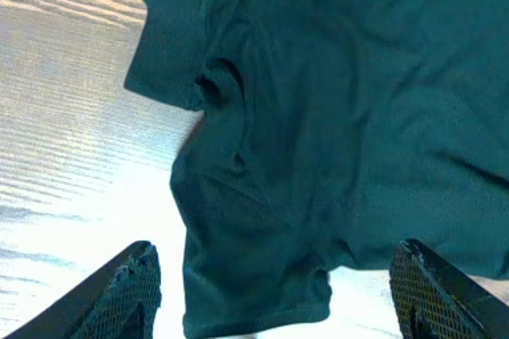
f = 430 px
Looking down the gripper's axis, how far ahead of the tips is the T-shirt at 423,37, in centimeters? 36 centimeters
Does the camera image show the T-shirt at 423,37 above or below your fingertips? above
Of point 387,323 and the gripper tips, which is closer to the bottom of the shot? point 387,323
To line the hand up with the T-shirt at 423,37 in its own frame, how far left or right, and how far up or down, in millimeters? right: 152 millimeters; down: 58 millimeters
